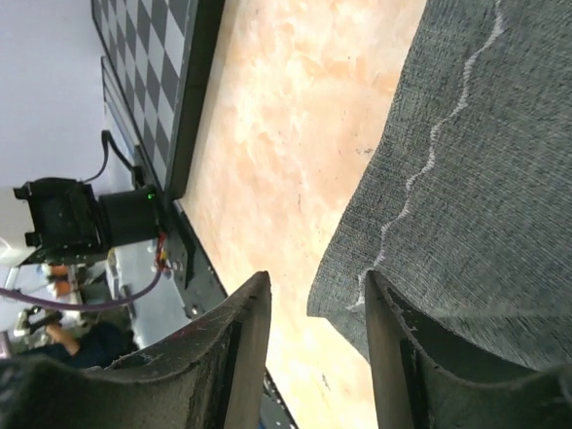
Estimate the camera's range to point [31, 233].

0.423 meters

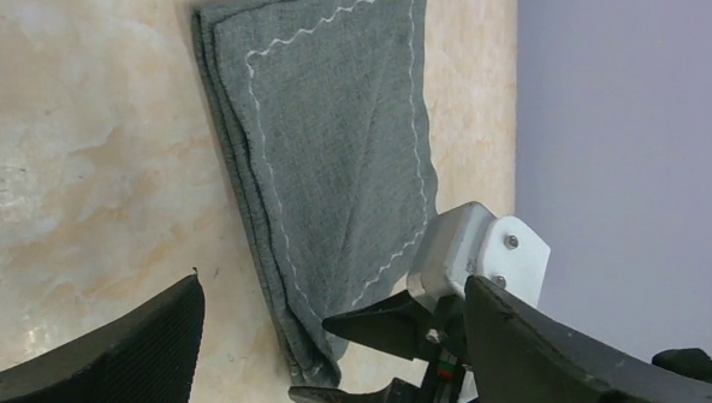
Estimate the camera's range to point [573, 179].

0.786 meters

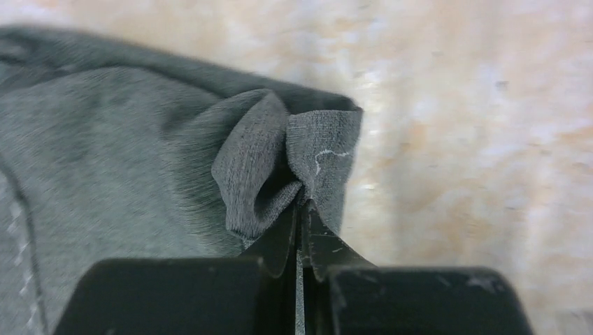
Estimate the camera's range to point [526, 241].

0.212 meters

